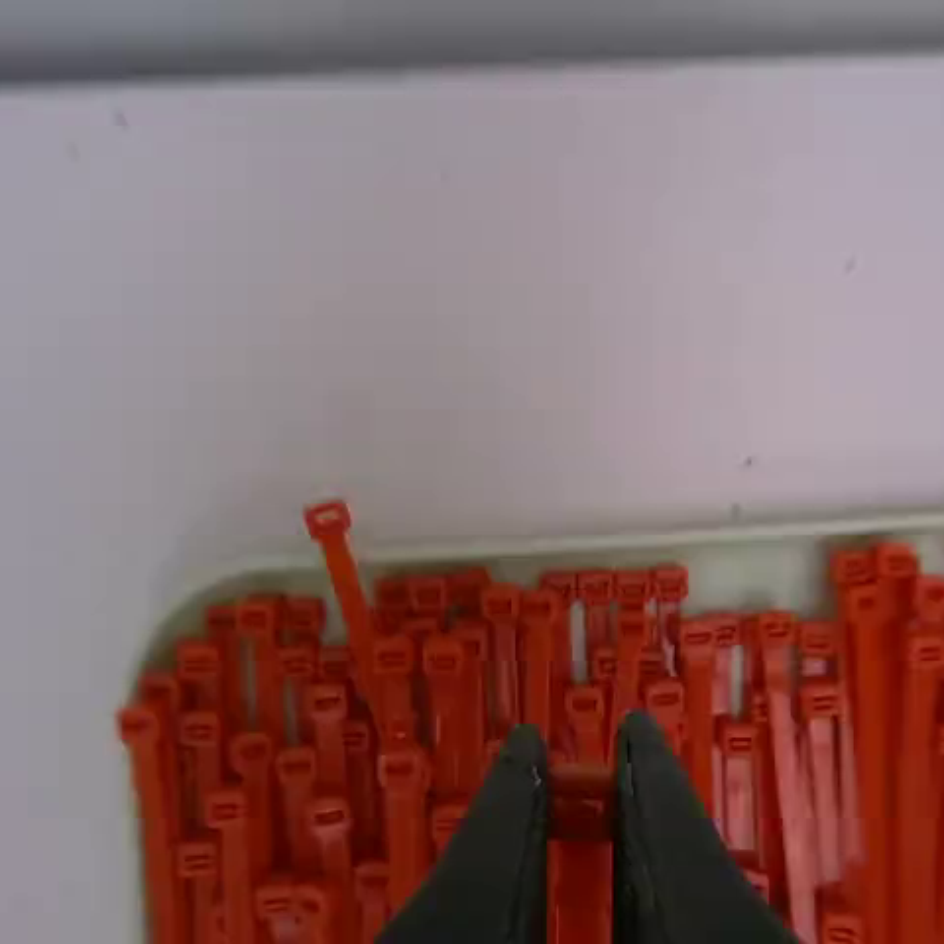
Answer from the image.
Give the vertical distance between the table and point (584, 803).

Approximately 10.8 centimeters.

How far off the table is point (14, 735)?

Approximately 0.0 centimeters.

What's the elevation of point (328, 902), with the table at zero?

Approximately 1.5 centimeters.

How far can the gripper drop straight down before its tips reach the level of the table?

Approximately 10.4 centimeters.

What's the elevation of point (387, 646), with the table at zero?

Approximately 2.1 centimeters.

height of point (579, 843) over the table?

Approximately 10.8 centimeters.

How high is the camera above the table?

Approximately 20.1 centimeters.

